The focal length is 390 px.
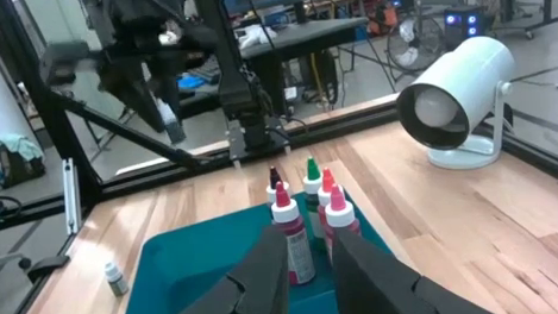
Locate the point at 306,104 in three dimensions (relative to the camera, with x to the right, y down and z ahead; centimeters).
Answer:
(22.6, -43.6, 324.1)

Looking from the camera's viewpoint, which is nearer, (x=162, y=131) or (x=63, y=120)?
(x=162, y=131)

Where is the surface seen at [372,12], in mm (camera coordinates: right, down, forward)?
(993, -1524, 4161)

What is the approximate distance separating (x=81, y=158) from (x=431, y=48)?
3.812m

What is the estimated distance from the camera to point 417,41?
3916mm

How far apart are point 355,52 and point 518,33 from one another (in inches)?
66.89

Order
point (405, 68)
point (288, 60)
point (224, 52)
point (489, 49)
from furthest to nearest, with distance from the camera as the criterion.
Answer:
1. point (405, 68)
2. point (288, 60)
3. point (224, 52)
4. point (489, 49)

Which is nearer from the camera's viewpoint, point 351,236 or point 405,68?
point 351,236

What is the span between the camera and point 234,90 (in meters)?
0.732

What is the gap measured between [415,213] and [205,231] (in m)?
0.273

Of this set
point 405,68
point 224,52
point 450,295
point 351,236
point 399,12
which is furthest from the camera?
point 399,12

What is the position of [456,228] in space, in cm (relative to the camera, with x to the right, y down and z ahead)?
(21.1, 8.6, 45.8)

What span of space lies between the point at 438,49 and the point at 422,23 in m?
0.307

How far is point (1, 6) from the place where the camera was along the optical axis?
0.652m

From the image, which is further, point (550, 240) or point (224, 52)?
point (224, 52)

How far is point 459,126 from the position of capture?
53.9 cm

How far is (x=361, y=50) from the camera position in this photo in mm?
4572

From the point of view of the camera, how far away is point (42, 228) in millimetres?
2836

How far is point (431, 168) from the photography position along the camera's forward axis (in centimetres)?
60.2

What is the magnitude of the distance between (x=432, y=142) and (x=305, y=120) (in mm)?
391

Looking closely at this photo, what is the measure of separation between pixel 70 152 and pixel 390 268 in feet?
2.617

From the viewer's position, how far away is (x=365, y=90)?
3524 millimetres

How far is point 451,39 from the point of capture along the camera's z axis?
3840 millimetres
